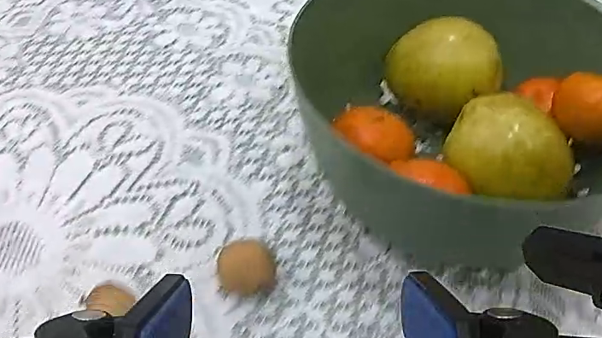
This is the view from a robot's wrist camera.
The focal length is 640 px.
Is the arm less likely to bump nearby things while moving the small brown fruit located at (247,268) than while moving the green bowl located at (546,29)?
Yes

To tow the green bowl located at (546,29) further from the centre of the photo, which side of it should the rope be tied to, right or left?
Right

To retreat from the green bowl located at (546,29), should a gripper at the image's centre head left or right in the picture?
Left

